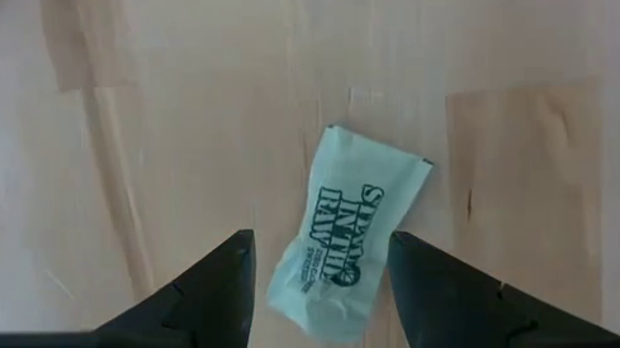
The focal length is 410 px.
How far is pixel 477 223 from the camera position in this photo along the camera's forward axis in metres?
0.125

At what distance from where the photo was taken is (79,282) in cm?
12.4

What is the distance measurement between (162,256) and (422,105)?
0.292 ft

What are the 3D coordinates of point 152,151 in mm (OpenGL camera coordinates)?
(-46, 7, -118)

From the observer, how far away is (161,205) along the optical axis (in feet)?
0.396

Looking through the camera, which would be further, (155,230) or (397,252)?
(155,230)

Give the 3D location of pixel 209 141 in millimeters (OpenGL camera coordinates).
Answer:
(-29, 10, -118)

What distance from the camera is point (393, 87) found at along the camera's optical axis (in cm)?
11.7

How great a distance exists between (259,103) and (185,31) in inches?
1.12

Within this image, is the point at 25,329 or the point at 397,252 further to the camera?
the point at 25,329

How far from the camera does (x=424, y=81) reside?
0.384ft

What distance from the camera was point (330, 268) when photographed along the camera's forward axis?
122mm

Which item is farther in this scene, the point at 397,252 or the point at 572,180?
the point at 572,180

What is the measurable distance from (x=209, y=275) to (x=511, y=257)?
0.308ft

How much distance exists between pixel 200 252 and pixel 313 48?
0.226 ft

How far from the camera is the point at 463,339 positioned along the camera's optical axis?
71 mm

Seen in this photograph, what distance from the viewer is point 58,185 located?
119mm

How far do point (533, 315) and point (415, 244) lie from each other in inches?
1.35

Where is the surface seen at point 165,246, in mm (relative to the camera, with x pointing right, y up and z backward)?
(-44, -22, -123)

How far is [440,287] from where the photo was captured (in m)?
0.079
